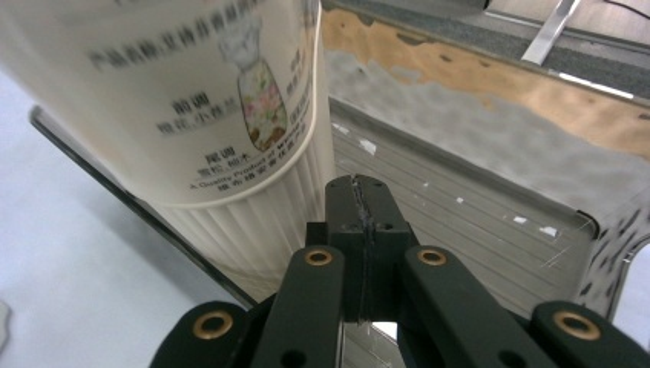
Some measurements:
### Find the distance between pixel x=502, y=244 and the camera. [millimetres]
around 183 mm

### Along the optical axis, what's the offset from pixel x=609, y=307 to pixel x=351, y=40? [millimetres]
around 68 mm

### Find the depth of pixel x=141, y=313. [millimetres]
around 179 mm

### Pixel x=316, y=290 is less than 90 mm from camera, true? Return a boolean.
true

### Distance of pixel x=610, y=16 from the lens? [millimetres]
around 1307 mm

